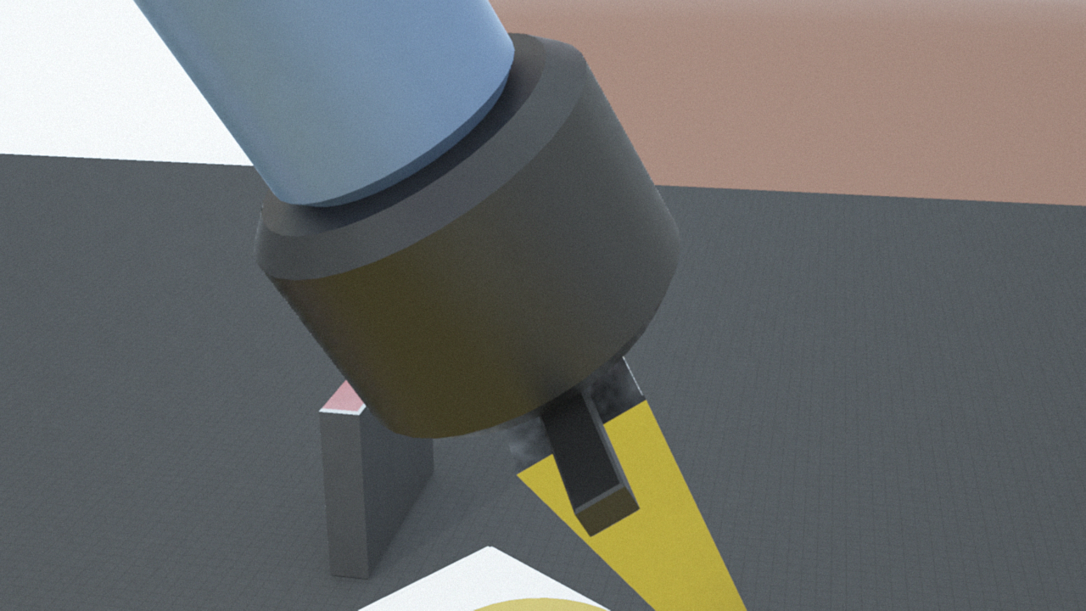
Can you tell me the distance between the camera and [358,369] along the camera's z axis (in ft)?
0.723

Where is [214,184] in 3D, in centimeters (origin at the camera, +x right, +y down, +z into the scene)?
(-116.0, -42.6, 478.1)

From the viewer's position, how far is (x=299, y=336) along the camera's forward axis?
342.2cm

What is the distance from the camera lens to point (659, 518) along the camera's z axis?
0.794ft

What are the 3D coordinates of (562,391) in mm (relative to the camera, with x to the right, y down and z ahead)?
(3, 14, 215)

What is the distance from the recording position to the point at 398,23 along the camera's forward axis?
19.5 cm

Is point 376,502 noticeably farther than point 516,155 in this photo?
Yes

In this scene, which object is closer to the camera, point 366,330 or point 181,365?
point 366,330

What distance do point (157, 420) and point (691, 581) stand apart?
9.353ft

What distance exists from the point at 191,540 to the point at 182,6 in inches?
94.95

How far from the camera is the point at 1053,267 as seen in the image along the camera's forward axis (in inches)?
152.89

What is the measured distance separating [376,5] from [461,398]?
0.063 m

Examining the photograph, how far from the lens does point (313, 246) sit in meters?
0.207

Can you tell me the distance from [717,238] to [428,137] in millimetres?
3997

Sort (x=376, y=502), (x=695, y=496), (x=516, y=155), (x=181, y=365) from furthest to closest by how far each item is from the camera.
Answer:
(x=181, y=365), (x=695, y=496), (x=376, y=502), (x=516, y=155)

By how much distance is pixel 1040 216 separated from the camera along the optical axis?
435.3 centimetres

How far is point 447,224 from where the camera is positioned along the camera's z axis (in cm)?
19.8

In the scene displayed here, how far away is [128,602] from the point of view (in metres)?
2.292

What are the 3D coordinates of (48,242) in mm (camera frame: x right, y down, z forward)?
(-1519, -194, 4167)

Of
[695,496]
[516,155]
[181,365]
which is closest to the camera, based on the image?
[516,155]

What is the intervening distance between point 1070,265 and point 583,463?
399.7cm

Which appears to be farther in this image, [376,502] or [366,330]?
[376,502]
